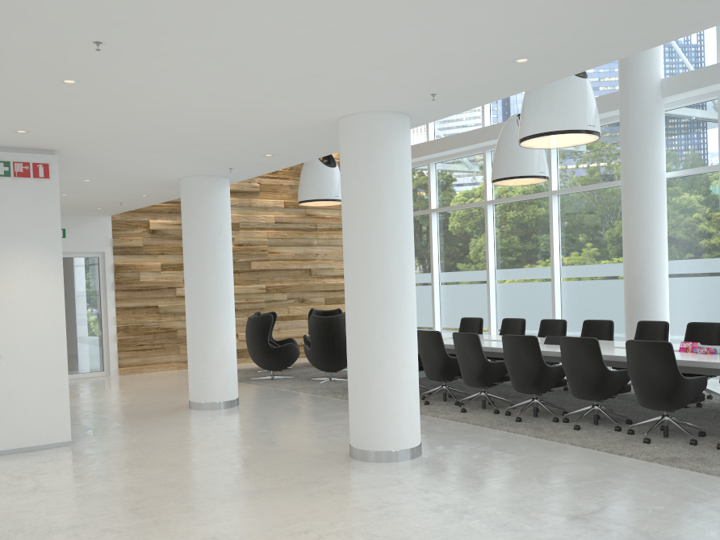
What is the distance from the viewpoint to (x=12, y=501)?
17.8 feet

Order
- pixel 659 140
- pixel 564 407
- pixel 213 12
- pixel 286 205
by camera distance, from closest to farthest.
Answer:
pixel 213 12, pixel 564 407, pixel 659 140, pixel 286 205

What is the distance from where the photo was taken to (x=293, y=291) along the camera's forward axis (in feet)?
52.3

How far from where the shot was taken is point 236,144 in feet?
24.7

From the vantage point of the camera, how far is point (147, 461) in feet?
21.7

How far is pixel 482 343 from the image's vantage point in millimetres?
9615

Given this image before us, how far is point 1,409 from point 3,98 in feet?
10.7

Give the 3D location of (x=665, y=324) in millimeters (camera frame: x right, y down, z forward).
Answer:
(3951, 703, 9287)

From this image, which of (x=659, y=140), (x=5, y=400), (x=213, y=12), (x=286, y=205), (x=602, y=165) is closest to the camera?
(x=213, y=12)

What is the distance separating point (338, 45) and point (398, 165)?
1915 mm

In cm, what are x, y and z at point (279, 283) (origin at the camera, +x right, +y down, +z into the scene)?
(-177, 31, 1577)

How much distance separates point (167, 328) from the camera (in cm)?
1433

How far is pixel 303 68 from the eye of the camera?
16.6ft

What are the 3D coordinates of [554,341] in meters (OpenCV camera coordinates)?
(2.51, 0.92, 9.24)

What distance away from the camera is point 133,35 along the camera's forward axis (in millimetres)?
4277

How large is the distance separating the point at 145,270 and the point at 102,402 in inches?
166

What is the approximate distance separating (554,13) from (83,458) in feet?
18.6

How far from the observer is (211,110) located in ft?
20.0

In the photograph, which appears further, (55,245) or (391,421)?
(55,245)

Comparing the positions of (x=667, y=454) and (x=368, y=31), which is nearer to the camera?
(x=368, y=31)

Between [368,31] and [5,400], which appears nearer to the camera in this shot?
[368,31]

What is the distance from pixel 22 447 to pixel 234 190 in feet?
29.0

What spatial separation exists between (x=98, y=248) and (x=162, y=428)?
648 centimetres
